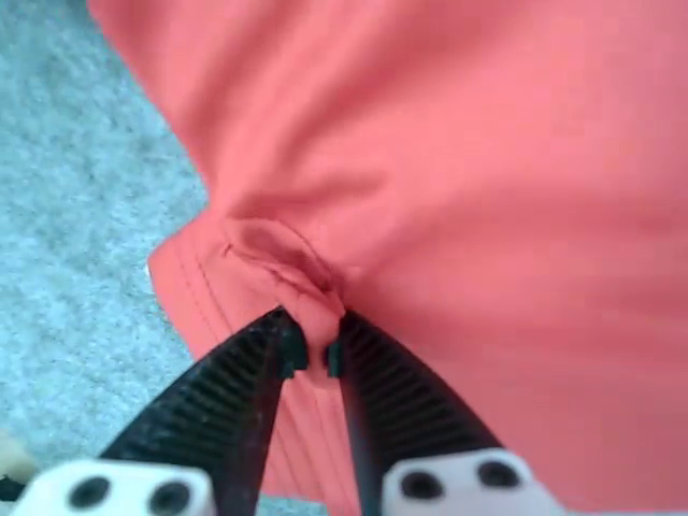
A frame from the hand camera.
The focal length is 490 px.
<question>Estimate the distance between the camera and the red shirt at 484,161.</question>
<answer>Somewhere near 114 millimetres.</answer>
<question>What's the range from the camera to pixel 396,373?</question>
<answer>I'd estimate 103 millimetres.</answer>
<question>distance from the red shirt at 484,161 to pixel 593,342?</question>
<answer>I'd say 62 millimetres.</answer>
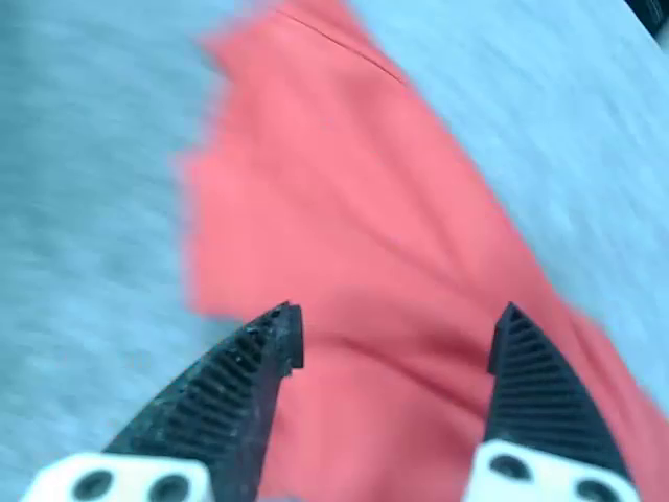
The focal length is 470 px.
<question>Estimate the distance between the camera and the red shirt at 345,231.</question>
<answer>Somewhere near 217 millimetres.</answer>
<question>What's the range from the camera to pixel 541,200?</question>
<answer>I'd estimate 239 millimetres.</answer>
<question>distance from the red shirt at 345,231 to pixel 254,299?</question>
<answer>I'd say 51 millimetres.</answer>
